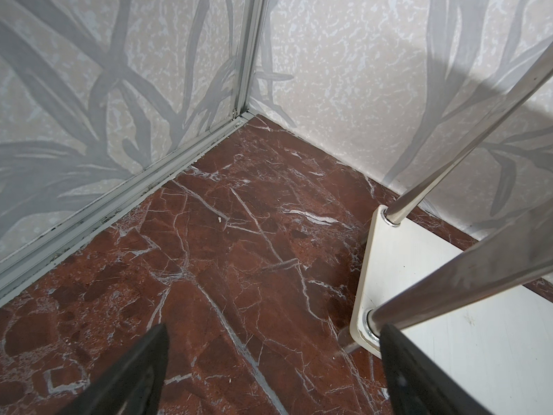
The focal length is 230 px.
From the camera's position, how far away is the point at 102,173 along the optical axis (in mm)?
343

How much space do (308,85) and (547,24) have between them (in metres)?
0.353

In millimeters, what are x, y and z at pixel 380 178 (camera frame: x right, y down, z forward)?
(243, -62, 544)

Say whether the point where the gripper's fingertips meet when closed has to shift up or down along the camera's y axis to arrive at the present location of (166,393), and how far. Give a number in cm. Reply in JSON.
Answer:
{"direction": "down", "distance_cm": 10.5}

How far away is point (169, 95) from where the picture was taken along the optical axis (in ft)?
1.271

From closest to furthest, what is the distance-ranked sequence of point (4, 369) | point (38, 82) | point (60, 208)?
point (4, 369), point (38, 82), point (60, 208)

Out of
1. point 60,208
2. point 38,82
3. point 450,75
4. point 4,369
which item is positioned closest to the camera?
point 4,369

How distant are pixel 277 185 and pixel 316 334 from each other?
9.02 inches

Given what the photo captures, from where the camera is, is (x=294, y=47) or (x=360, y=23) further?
(x=294, y=47)

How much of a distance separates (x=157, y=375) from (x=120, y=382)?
22 mm

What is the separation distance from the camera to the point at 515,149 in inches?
16.22

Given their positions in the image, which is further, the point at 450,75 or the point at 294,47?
the point at 294,47

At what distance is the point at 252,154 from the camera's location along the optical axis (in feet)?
1.465

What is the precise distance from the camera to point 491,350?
0.257 m

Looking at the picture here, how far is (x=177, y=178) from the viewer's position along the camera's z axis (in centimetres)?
35.9

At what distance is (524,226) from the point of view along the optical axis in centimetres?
13.0

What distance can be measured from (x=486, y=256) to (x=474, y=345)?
179mm

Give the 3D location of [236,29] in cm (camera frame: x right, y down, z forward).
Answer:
(-7.9, -32.4, 45.2)

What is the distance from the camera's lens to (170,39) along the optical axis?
0.338 meters

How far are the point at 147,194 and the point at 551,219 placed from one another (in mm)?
397

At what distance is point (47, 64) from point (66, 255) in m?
0.182

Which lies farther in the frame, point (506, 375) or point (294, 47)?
point (294, 47)

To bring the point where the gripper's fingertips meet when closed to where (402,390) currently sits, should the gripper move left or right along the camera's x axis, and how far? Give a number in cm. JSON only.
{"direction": "right", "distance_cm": 4.4}

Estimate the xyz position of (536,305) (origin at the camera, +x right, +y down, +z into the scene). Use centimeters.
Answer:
(35.7, 12.5, 32.1)

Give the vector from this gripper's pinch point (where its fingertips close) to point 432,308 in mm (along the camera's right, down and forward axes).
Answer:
(116, 19, 78)

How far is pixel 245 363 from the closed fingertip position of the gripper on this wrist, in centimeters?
17.9

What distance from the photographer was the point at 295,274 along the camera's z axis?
0.319 metres
